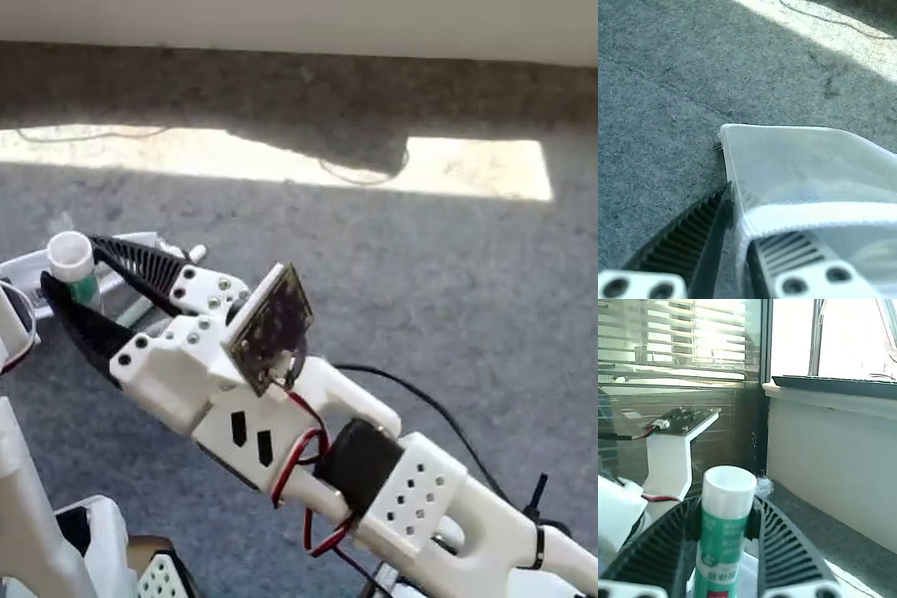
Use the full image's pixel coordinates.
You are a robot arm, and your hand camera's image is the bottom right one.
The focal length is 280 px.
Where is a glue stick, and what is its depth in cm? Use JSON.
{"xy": [721, 544], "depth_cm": 11.0}
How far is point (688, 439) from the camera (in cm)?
16.9
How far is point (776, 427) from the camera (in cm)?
74.7
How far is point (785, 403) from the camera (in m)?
0.703
